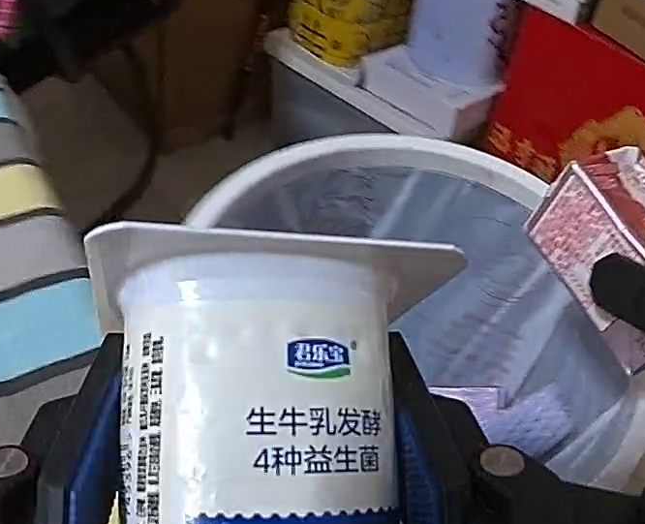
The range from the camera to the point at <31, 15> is 53.9 cm.
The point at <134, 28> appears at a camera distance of 75.9 cm.
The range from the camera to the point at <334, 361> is 8.7 cm.
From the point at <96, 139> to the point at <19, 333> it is 98.9 cm.
